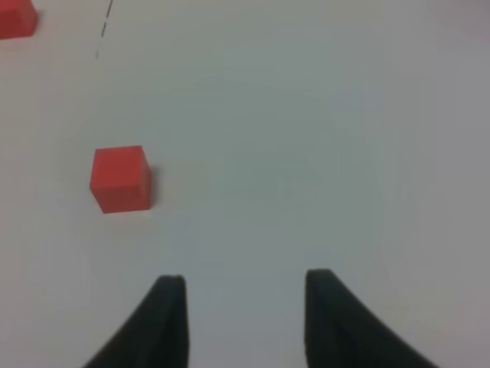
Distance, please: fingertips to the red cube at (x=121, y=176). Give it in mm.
273
